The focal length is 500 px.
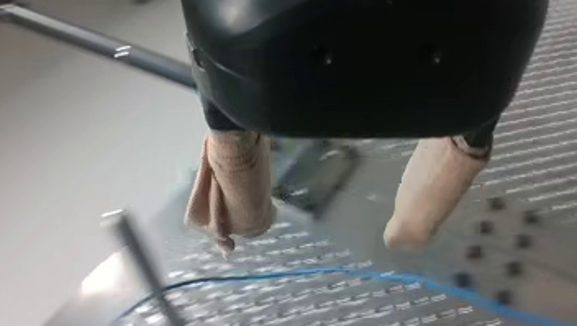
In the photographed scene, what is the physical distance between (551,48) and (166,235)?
0.50 meters

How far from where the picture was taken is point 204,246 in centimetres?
41.6

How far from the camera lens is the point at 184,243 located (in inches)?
16.53

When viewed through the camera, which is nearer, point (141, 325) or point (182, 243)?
point (141, 325)

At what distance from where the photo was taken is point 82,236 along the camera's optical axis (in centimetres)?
134.3

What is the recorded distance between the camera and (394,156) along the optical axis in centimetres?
48.0

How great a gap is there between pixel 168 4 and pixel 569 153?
1.94 m

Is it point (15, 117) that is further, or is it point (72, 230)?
point (15, 117)

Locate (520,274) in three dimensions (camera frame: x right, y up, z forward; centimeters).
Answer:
(17.9, -8.6, 37.6)

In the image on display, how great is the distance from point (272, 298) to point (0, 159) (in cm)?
149.0

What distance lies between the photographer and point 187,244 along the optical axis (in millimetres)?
419

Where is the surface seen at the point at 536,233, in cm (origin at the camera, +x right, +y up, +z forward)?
(20.6, -5.8, 40.4)

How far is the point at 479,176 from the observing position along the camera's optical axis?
45.5 cm

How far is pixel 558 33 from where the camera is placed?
627 mm

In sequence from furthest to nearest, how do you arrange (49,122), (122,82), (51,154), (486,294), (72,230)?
(122,82) > (49,122) > (51,154) > (72,230) > (486,294)

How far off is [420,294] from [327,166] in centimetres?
15.2

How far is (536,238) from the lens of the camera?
40.0 centimetres

